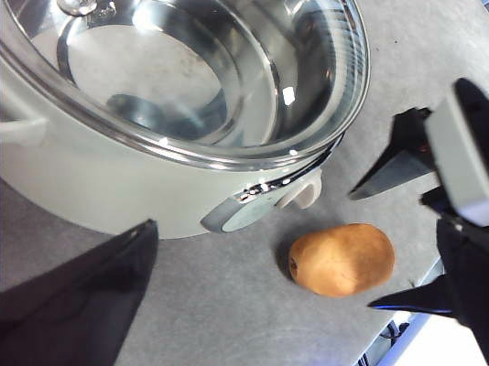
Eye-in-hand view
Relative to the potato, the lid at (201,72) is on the left in the image.
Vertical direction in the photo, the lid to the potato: down.
